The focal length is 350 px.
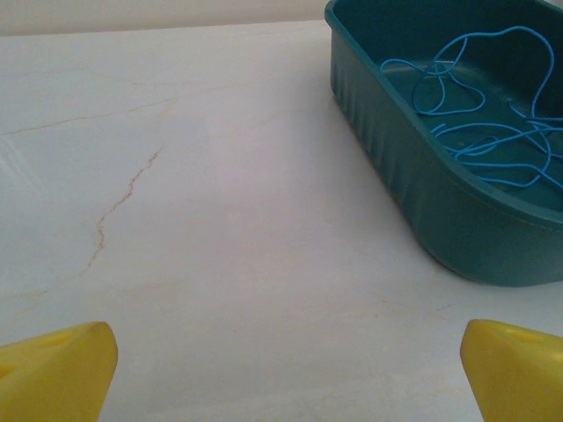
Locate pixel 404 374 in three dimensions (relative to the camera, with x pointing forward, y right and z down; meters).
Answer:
(0.143, 0.051, 0.068)

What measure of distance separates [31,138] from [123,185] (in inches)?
3.81

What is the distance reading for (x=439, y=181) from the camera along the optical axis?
0.145 m

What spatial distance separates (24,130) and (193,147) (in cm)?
13.2

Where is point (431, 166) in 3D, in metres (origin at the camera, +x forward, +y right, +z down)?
(0.148, 0.064, -0.019)

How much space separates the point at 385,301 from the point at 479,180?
0.071 meters

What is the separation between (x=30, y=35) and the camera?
0.368m

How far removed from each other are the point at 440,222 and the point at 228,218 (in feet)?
0.366

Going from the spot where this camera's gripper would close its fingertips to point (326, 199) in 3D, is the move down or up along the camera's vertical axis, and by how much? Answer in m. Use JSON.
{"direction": "up", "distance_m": 0.042}

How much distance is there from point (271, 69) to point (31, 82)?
0.214 meters

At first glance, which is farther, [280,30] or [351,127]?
[280,30]

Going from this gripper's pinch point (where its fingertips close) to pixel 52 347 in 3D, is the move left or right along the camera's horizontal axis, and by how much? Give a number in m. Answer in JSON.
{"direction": "left", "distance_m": 0.053}

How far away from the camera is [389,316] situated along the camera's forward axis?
0.160m

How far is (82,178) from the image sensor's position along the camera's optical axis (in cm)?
22.2

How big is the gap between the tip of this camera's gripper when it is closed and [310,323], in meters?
0.068

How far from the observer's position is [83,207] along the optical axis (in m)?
0.205

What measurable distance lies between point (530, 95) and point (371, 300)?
219 mm

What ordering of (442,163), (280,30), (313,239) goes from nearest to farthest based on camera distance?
(442,163) → (313,239) → (280,30)

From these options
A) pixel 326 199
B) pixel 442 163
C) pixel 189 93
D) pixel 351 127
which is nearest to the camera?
pixel 442 163

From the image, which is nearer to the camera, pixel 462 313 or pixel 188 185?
pixel 462 313

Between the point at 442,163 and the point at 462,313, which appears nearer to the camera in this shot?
the point at 442,163

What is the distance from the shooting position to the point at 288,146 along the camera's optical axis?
24.3cm

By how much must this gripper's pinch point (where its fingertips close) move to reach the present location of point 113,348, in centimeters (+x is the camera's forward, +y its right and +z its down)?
(0.2, -4.8, 0.4)

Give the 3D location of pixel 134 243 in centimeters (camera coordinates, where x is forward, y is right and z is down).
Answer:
(18.7, -8.0, 1.8)

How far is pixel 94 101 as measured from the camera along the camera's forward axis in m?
0.283

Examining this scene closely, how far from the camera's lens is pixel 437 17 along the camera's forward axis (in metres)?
0.288

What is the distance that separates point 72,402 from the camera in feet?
0.254
